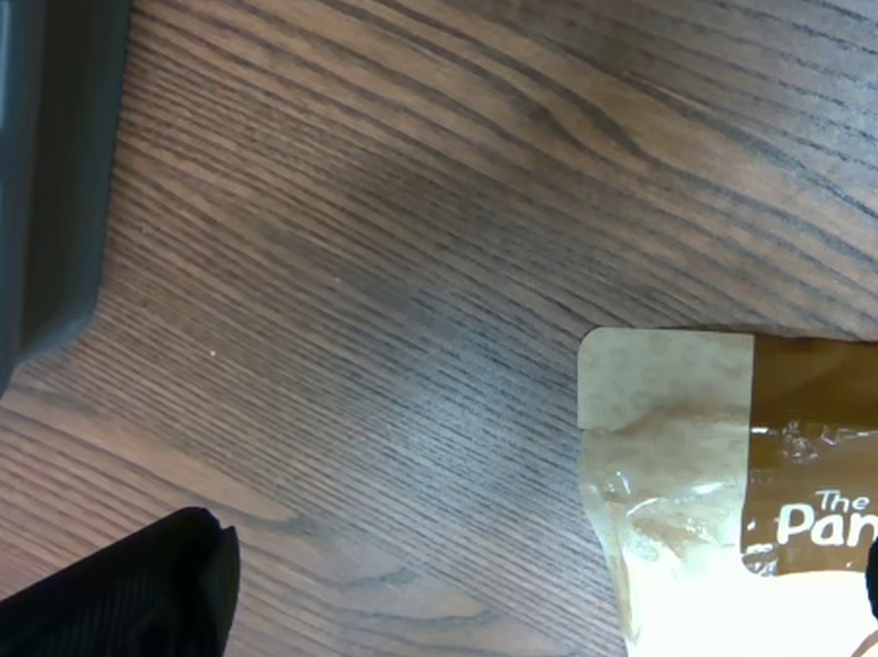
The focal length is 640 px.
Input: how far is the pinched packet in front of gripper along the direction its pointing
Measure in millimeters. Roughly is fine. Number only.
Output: 53
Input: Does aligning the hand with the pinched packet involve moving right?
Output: yes
